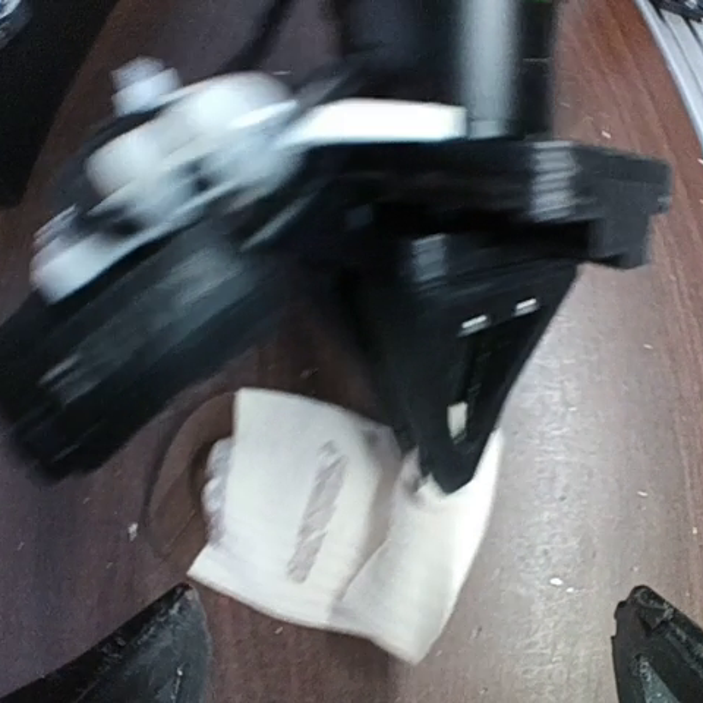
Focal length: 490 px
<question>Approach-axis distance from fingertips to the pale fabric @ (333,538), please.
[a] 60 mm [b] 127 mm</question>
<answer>[a] 60 mm</answer>
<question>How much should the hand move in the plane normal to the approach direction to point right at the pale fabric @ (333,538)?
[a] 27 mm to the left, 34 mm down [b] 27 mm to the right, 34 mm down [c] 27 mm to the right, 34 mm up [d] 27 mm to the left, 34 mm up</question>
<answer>[a] 27 mm to the left, 34 mm down</answer>
